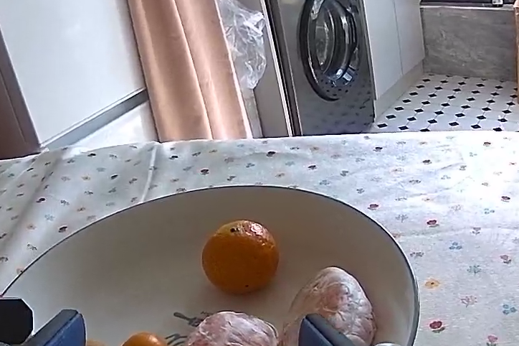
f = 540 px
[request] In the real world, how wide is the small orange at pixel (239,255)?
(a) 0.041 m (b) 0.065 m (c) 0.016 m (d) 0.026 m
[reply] (a) 0.041 m
